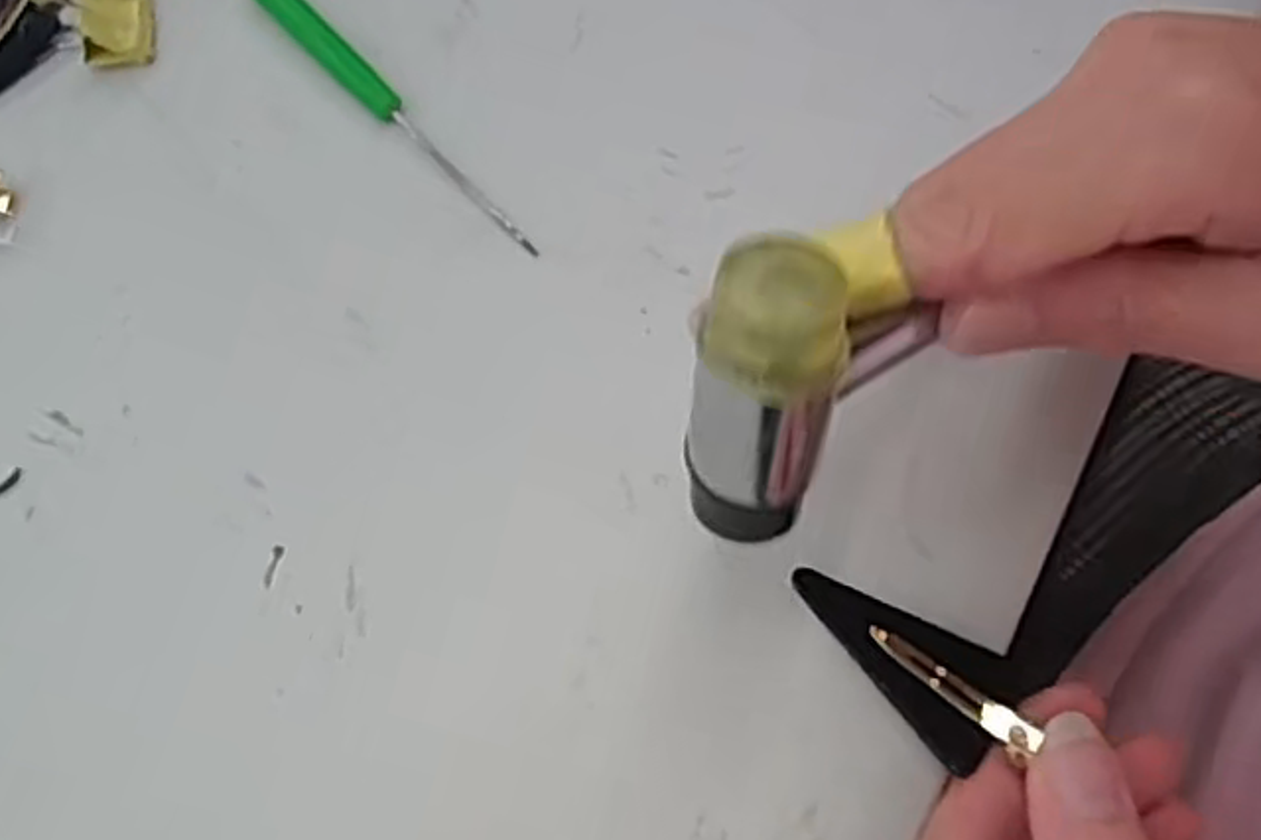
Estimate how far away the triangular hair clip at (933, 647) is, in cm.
24.3
